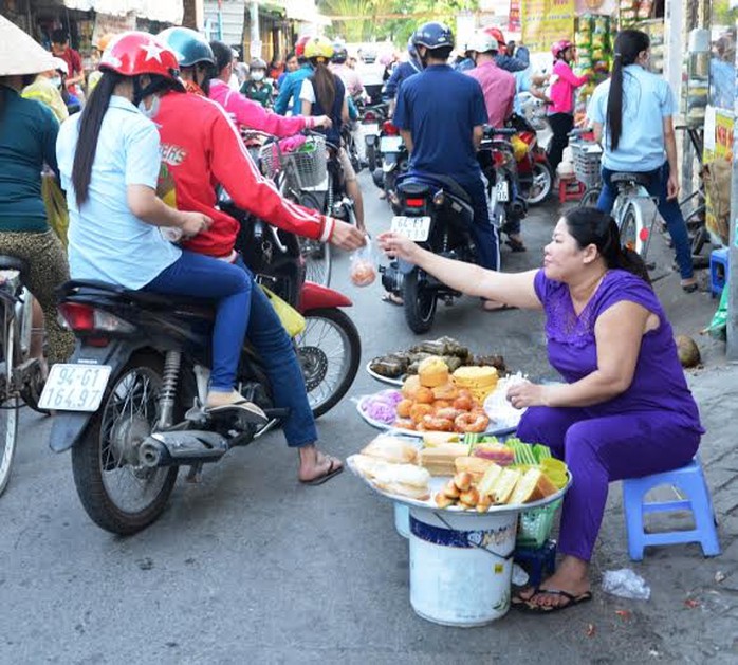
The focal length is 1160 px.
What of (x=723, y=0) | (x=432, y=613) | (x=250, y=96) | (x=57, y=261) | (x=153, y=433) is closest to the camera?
(x=432, y=613)

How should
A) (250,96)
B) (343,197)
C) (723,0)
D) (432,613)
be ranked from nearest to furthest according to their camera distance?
(432,613), (723,0), (343,197), (250,96)

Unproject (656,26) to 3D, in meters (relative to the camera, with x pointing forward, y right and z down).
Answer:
(12.22, 3.02, -3.21)

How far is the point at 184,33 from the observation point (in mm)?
5699

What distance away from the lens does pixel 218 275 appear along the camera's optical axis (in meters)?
4.77

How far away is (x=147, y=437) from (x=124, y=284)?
615mm

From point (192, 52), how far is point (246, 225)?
94 cm

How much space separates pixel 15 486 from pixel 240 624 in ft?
6.24

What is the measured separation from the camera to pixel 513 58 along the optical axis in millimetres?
15008

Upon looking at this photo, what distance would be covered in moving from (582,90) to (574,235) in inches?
483

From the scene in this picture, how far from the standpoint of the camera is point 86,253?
15.1ft

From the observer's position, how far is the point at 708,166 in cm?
831

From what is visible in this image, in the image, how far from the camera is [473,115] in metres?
8.35

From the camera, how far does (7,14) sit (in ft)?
52.7

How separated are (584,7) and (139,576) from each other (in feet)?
40.2

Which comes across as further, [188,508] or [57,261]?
[57,261]

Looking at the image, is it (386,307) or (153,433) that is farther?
(386,307)

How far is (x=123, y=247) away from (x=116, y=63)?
71 centimetres

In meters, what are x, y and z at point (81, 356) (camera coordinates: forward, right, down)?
(4.56, -1.13, 0.10)

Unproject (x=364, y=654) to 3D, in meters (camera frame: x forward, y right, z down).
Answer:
(3.78, -0.02, 1.05)

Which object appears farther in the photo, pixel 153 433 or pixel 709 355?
pixel 709 355

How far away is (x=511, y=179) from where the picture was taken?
10.4 meters

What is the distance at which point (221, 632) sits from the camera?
3.95 meters
